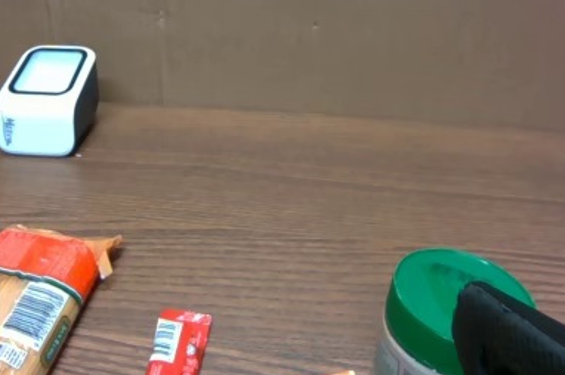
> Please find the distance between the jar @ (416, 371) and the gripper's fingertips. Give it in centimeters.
around 17.6 cm
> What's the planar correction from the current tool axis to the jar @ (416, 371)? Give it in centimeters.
right 8.9 cm and down 12.6 cm
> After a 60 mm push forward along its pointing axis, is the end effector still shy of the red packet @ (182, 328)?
yes
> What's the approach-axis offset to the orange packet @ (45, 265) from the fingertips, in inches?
around 7.1 in
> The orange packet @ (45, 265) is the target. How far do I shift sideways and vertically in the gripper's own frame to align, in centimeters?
left 12.3 cm and down 14.6 cm
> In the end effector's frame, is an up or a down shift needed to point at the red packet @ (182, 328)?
down
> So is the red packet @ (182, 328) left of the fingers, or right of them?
left
